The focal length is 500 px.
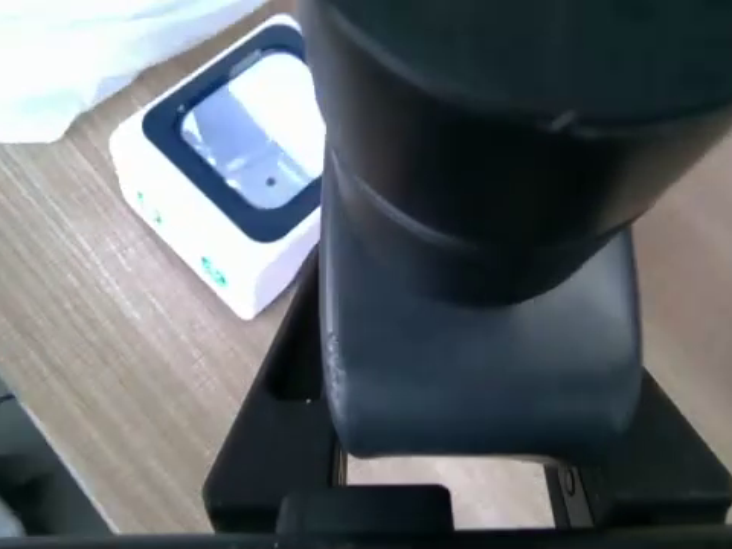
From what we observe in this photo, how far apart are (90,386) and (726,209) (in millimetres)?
383

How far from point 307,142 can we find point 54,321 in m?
0.145

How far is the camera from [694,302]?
11.22 inches

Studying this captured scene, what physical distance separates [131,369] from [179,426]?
1.37 inches

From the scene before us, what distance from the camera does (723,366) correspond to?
272 millimetres

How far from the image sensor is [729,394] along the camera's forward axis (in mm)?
266

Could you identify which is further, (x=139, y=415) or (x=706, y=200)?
(x=706, y=200)

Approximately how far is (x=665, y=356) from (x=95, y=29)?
33.9 cm

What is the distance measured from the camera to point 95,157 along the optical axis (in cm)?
26.8

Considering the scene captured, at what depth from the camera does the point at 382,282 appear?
0.217 feet

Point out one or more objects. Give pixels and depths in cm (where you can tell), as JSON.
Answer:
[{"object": "scanner", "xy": [227, 166], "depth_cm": 21.0}, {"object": "dark bottle", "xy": [479, 229]}]

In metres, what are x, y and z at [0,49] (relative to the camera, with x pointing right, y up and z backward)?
(-0.163, 0.101, -0.226)

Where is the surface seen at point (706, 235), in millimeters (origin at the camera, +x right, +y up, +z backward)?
(217, 25, -304)

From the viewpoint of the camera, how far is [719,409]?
26.2 centimetres

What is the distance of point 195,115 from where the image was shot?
0.217 m

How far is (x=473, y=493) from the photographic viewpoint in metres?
0.230
